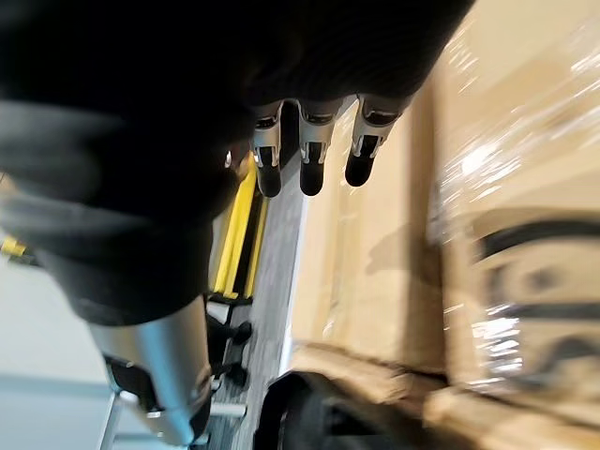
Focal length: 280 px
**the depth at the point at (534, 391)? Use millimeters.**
123

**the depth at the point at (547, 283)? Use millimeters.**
131

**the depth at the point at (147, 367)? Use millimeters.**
95

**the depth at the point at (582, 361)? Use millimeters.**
111

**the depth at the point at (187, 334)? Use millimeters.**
90

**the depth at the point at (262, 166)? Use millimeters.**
141

